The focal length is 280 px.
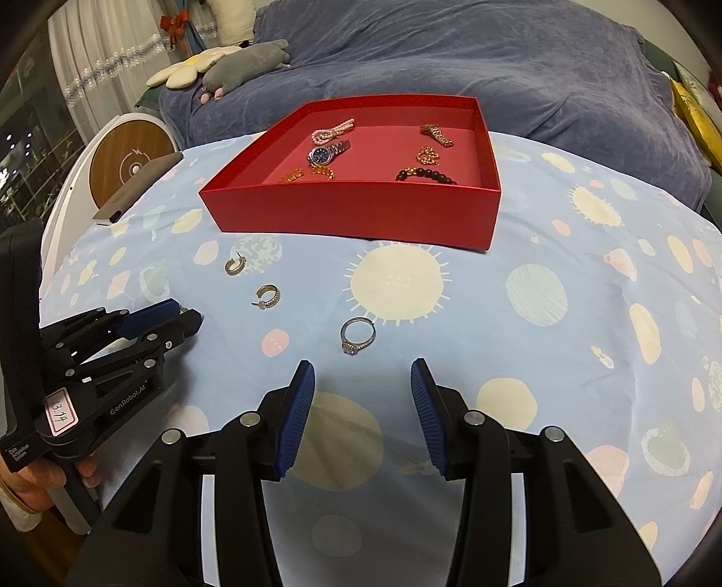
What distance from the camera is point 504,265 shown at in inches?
6.83

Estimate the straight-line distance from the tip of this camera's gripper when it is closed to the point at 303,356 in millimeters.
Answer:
44

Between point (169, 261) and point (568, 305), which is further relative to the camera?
point (169, 261)

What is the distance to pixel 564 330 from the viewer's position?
13.8cm

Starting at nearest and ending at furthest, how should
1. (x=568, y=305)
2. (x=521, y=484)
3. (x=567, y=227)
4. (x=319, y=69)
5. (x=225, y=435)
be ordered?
(x=225, y=435) → (x=521, y=484) → (x=568, y=305) → (x=567, y=227) → (x=319, y=69)

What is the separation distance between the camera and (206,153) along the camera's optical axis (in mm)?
408

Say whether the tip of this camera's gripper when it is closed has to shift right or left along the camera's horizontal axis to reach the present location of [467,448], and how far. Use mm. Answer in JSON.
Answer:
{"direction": "right", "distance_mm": 28}

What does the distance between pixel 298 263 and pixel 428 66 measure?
2.667ft

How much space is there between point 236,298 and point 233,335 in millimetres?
31

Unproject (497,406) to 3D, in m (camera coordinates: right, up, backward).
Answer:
(0.070, -0.058, -0.122)

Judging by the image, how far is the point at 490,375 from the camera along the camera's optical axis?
133 mm

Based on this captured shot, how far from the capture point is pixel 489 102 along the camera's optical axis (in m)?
0.55

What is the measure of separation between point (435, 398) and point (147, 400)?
135 millimetres

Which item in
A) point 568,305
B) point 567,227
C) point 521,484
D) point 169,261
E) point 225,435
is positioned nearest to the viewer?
point 225,435

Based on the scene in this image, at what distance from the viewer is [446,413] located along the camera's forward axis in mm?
78

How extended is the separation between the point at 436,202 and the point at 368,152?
0.574 feet

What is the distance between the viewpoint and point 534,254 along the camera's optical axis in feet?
0.57

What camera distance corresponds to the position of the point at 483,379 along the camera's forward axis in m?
0.13

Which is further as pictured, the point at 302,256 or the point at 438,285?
the point at 302,256

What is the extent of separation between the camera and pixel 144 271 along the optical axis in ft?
0.76

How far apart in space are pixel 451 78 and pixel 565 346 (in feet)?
2.52

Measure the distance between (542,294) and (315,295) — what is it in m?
0.15

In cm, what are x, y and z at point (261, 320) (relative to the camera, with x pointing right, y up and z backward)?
(-6.6, -1.8, -17.5)

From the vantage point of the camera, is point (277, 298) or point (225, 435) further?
point (277, 298)

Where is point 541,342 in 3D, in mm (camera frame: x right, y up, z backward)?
(106, -29, -137)

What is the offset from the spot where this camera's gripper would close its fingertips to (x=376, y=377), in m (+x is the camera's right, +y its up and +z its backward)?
(0.007, -0.008, -0.014)

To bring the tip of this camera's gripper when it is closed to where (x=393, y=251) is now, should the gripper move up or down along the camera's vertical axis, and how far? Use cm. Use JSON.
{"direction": "up", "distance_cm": 6.6}
